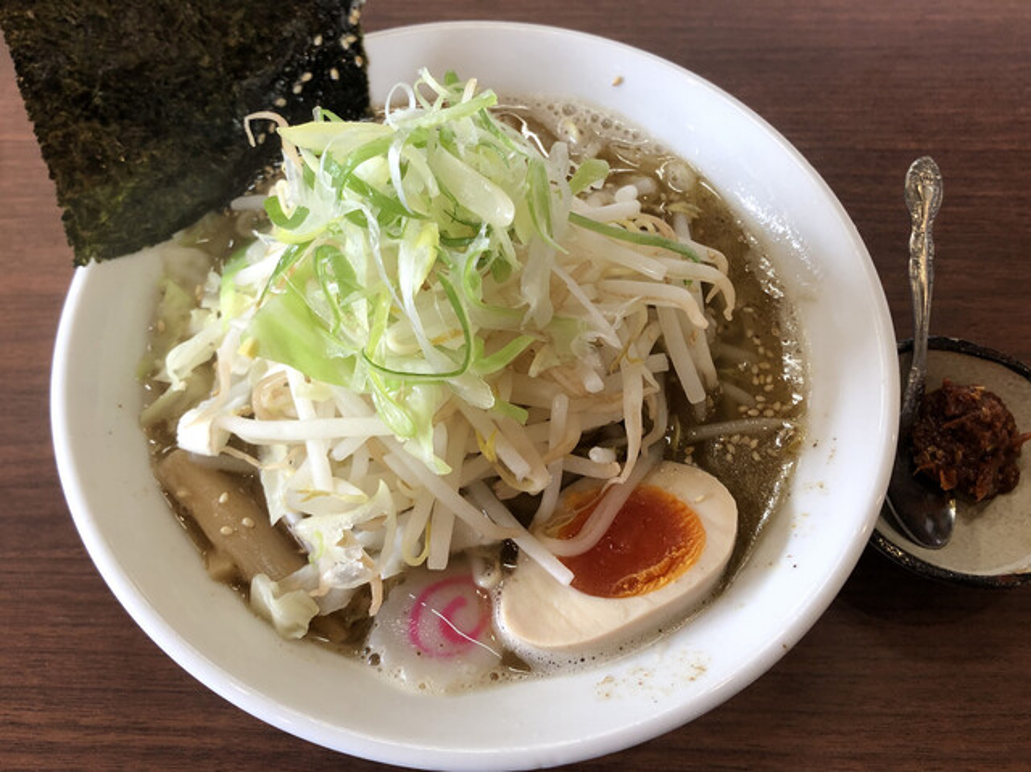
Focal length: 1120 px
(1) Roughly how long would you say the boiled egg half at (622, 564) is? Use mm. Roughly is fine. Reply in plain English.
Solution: I'd say 62 mm.
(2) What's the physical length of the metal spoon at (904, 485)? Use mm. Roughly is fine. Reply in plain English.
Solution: Probably 98 mm.
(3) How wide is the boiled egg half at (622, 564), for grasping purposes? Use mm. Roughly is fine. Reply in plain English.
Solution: Close to 38 mm.
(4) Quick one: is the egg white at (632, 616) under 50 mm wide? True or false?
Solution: True.
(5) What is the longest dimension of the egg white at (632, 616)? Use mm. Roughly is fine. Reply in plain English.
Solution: 60 mm, roughly.
